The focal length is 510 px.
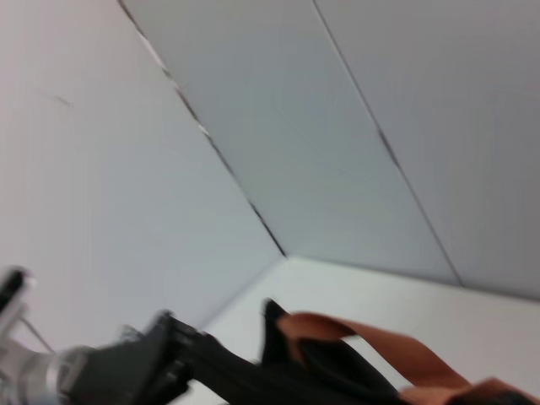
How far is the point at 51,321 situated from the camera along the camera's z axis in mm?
788

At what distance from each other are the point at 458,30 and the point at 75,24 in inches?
24.55

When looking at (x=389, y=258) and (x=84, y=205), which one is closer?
(x=389, y=258)

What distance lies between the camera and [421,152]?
20.07 inches

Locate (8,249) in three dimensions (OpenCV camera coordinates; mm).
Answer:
(-393, 68, 757)

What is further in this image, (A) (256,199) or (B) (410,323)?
(A) (256,199)

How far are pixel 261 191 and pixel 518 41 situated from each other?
1.855 ft

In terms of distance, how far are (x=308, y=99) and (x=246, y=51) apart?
0.112m

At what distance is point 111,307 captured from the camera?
32.82 inches

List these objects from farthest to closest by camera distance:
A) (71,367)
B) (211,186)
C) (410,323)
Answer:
(211,186) → (410,323) → (71,367)

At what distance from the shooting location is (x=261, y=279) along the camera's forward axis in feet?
3.029

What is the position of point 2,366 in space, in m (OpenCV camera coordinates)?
(-0.224, 0.134, 0.423)

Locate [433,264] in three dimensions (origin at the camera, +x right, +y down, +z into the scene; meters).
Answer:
(0.191, 0.074, 0.623)

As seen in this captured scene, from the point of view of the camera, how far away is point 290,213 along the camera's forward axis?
0.840 meters

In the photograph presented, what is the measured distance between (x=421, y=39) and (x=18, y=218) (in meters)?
0.625

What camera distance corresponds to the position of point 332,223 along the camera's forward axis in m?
0.753

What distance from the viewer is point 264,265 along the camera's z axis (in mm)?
974

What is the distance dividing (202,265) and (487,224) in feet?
1.761

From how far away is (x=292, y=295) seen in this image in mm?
807

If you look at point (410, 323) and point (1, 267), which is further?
point (1, 267)

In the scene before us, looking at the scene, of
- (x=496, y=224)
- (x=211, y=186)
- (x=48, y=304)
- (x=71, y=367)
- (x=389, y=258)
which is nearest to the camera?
(x=71, y=367)

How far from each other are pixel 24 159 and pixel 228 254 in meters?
0.368

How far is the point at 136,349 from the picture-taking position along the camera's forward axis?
373 millimetres
